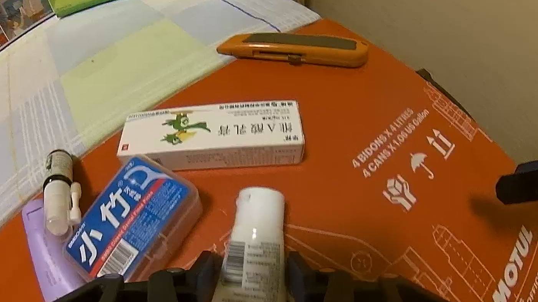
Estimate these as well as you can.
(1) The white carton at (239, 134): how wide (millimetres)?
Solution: About 45 mm.
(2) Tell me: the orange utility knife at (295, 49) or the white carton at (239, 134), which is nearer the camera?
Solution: The white carton is the nearer one.
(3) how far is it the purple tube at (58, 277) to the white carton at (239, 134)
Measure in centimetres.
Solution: I'd say 15.2 cm.
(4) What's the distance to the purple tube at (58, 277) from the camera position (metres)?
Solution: Around 0.146 m.
